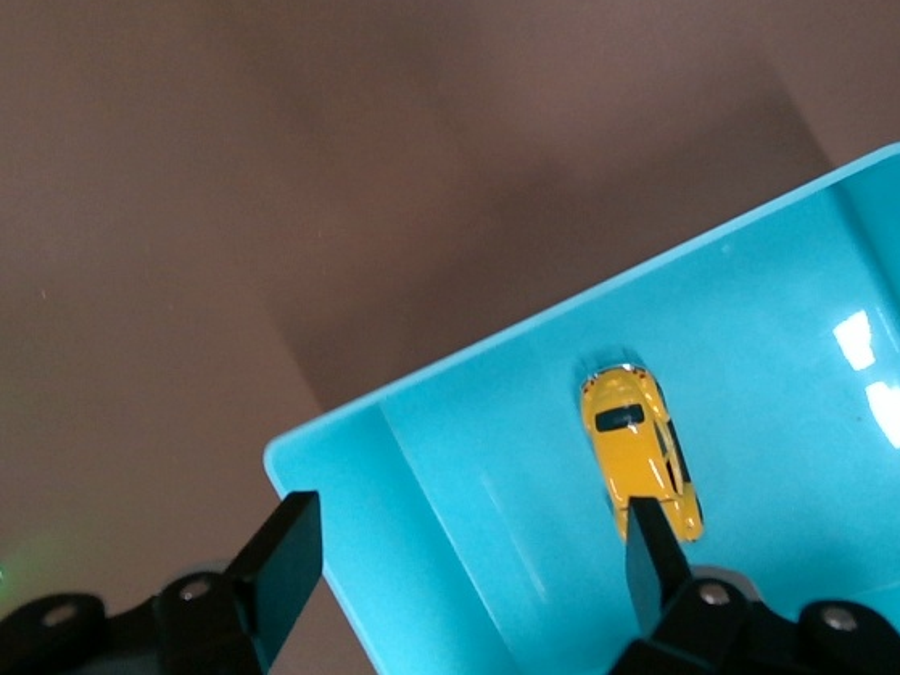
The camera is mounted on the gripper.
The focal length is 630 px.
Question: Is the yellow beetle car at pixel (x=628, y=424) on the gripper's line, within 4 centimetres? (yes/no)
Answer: No

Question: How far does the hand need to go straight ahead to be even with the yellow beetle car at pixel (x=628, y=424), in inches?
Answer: 6.4

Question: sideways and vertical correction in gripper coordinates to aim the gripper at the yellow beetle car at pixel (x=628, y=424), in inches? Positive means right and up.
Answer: [2.8, -1.2]

